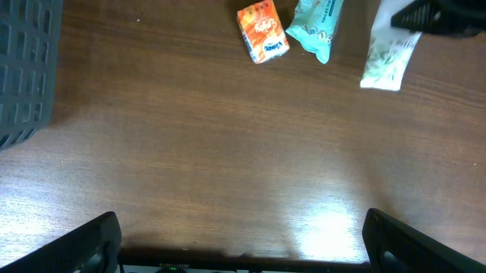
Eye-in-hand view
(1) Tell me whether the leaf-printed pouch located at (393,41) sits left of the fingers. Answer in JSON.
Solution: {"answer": false}
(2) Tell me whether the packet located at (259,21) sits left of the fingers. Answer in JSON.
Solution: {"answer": false}
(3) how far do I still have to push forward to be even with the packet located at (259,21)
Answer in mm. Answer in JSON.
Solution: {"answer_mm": 305}
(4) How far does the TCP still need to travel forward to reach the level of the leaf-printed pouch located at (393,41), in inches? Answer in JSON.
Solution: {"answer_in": 11.5}
